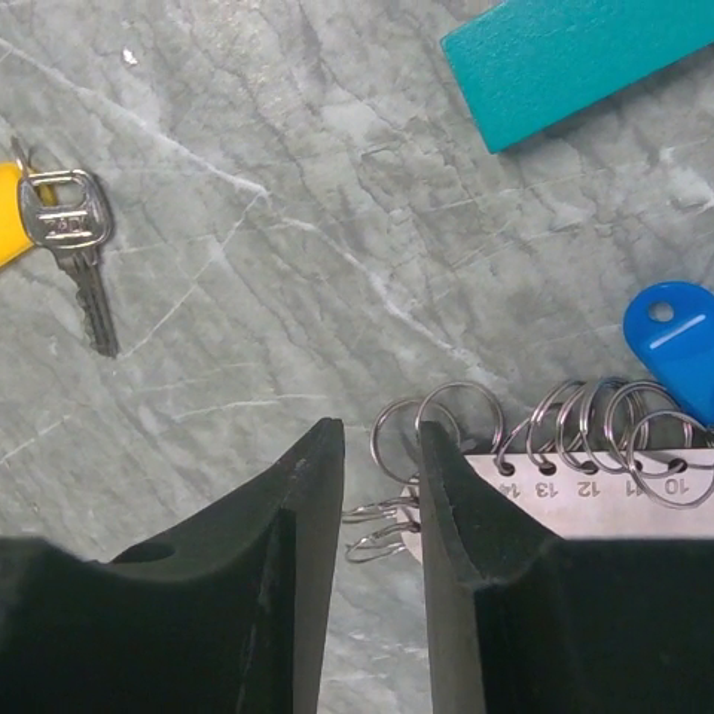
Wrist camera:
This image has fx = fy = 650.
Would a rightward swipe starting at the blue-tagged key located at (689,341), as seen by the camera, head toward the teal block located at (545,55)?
no
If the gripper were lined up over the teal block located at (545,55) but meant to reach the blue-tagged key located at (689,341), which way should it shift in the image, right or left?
right
